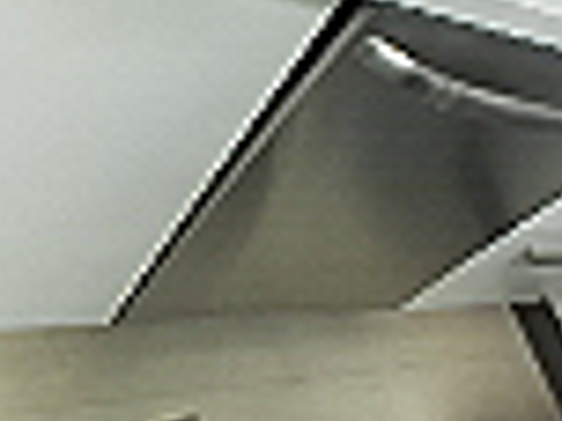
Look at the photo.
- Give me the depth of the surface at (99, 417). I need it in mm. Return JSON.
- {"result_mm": 1132}
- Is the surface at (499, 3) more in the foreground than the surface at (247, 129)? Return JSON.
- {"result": true}
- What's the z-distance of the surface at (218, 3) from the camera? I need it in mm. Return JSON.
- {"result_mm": 571}
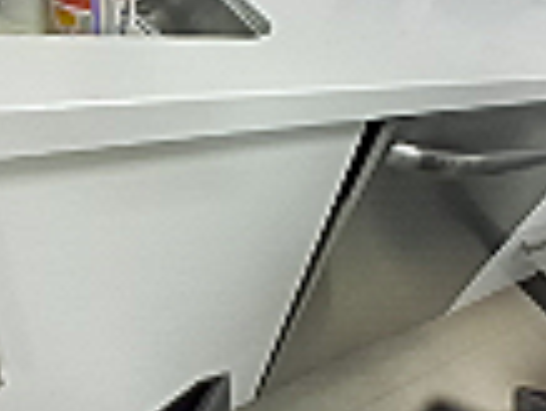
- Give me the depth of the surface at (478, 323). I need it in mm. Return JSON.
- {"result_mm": 1442}
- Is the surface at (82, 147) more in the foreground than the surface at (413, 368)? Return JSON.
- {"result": true}
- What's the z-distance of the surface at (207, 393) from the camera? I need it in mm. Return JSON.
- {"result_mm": 116}
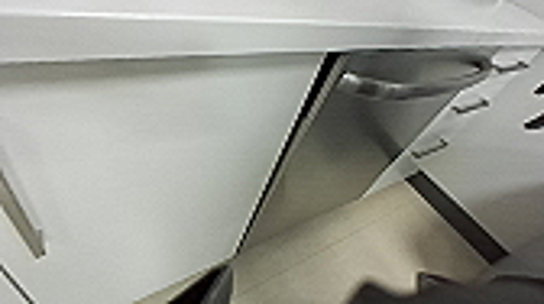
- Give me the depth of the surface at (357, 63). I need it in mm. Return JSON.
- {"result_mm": 462}
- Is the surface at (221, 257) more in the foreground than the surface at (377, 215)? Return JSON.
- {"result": true}
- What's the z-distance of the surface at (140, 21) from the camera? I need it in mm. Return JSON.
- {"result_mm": 250}
